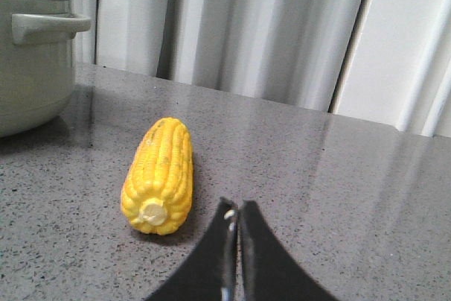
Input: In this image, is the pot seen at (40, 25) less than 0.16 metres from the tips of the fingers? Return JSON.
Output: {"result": false}
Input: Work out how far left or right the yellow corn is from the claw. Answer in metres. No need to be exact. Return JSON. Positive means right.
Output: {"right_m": -0.06}
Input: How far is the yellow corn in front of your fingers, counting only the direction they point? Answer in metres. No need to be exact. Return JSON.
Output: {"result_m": 0.11}
